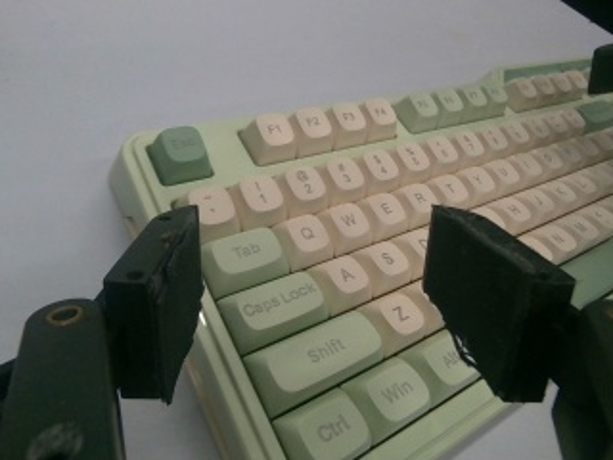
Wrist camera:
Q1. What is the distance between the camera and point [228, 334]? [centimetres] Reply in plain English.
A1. About 12.1 cm from the camera.

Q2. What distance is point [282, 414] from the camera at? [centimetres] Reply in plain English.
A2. About 11.2 cm.

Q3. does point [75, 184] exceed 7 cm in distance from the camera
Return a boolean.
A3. True

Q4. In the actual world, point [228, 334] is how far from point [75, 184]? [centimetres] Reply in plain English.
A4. The distance is about 9.9 cm.

